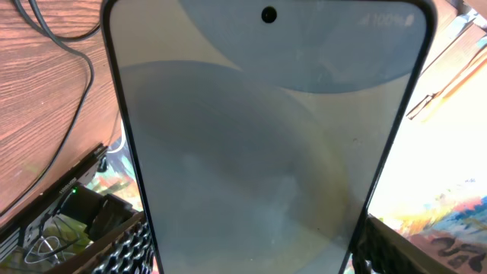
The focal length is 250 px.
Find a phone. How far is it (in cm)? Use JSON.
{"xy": [264, 84], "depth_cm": 6.3}
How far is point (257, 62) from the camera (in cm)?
6.1
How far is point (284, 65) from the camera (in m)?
0.061
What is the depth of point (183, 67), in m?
0.062
